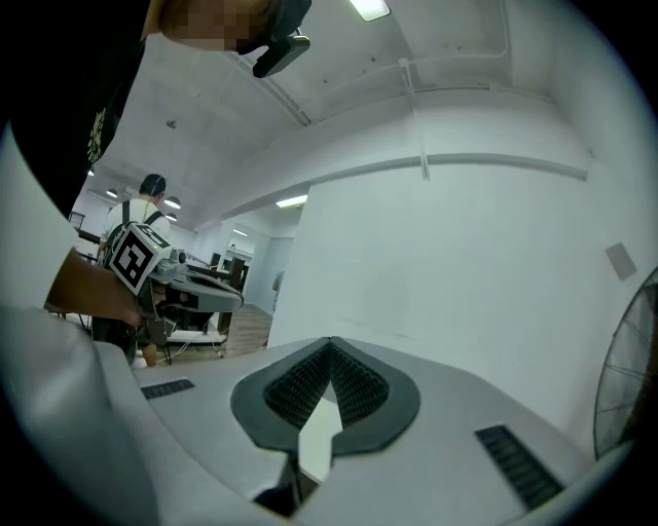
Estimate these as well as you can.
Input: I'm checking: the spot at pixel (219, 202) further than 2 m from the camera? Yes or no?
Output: Yes.
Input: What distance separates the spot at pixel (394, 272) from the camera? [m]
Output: 0.81 m.
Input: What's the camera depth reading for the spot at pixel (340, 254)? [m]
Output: 1.03 m.
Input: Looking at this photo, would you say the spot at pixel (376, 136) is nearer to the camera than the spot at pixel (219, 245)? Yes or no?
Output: Yes.
